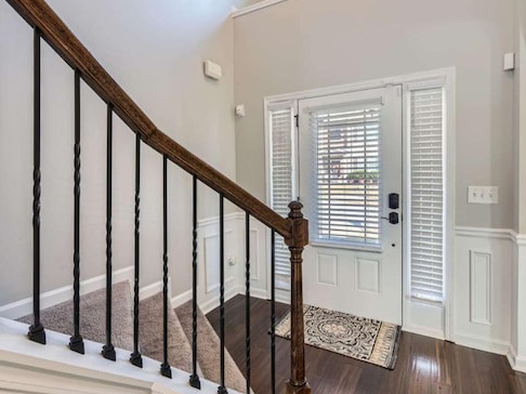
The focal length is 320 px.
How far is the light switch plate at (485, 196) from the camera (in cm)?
236.1
